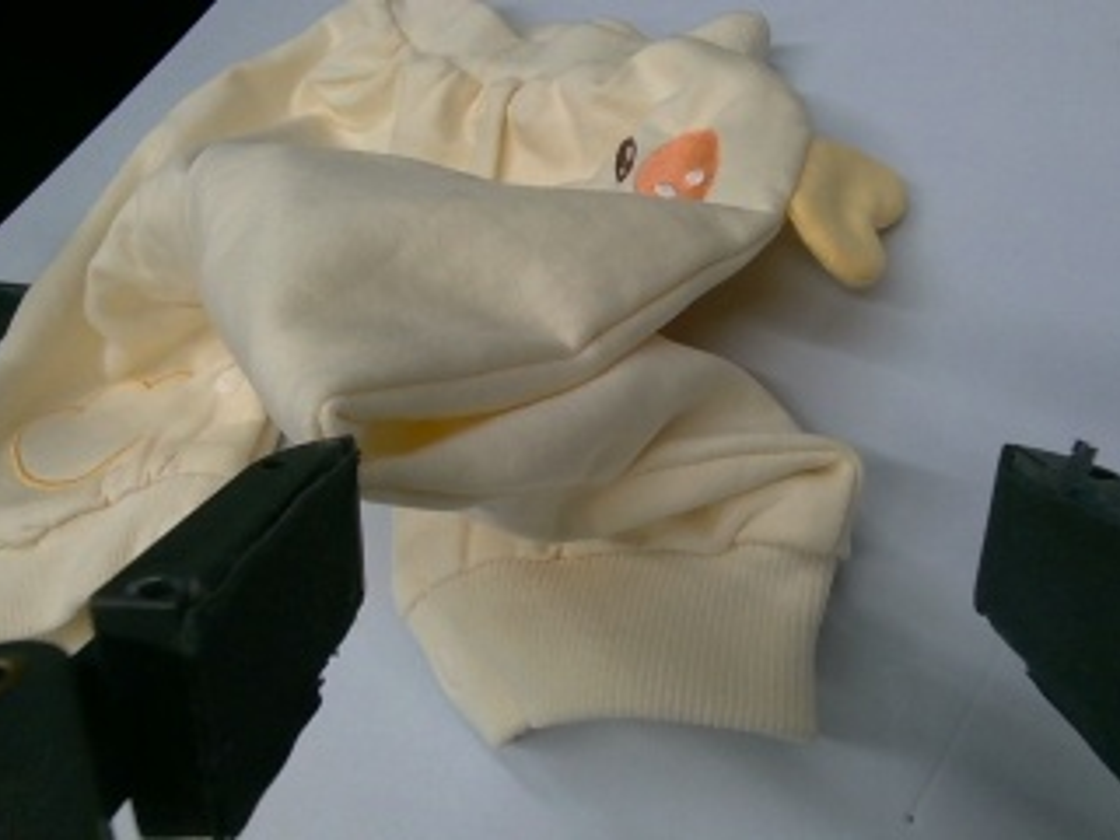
the ribbed cuff, width
Roughly is fine. Use a full sentence.
Answer: The ribbed cuff measures 3 centimeters across.
How long is it, the ribbed cuff? Roughly is fine. Use a full sentence.
Answer: Taking its longest dimension, the ribbed cuff measures about 8 centimeters.
From where this photo was taken, how far away is the ribbed cuff? Roughly is fine. Use a full sentence.
Answer: Relative to the camera, the ribbed cuff sits at a depth of 15 centimeters.
